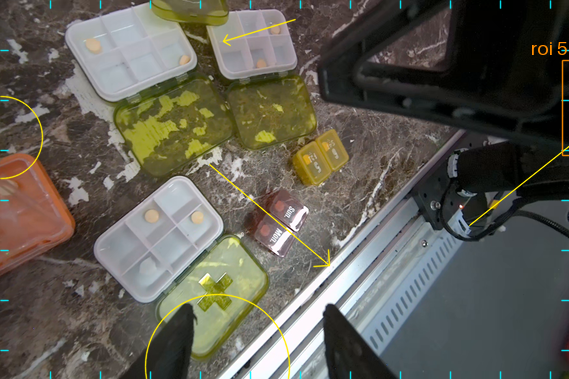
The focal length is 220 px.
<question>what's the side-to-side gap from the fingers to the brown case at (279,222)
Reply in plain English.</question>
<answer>Close to 0.9 inches right.</answer>
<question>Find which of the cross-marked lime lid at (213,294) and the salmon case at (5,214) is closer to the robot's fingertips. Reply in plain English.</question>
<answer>I'd say the cross-marked lime lid.</answer>
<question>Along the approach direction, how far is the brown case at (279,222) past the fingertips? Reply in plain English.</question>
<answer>4.7 inches along the approach axis.</answer>
